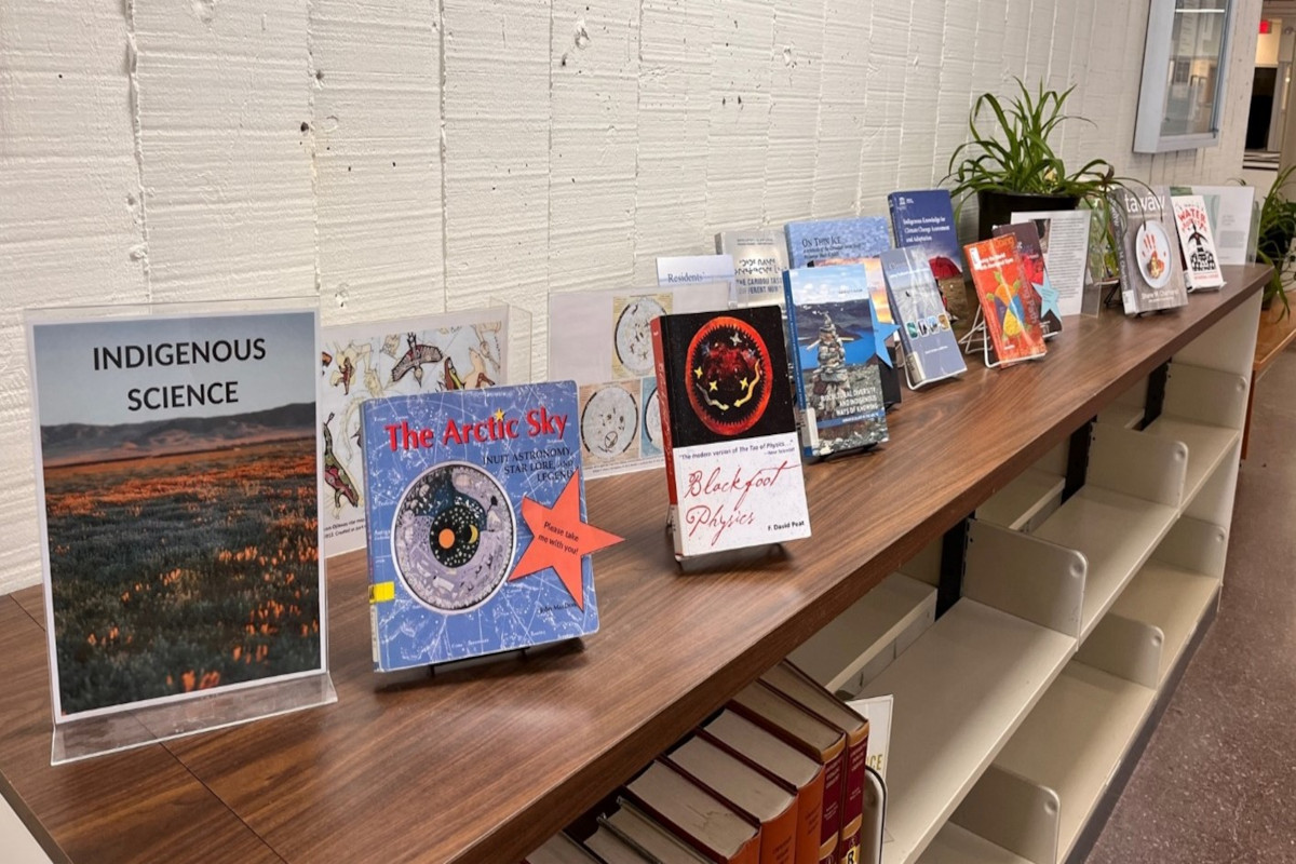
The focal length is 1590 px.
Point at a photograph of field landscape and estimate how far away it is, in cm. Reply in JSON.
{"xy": [184, 550], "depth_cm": 113.4}
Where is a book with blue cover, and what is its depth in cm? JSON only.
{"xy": [475, 524], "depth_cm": 123.5}
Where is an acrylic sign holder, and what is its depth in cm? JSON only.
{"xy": [180, 705], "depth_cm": 116.6}
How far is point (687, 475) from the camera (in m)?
1.405
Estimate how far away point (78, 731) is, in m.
1.131
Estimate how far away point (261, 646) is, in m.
1.175
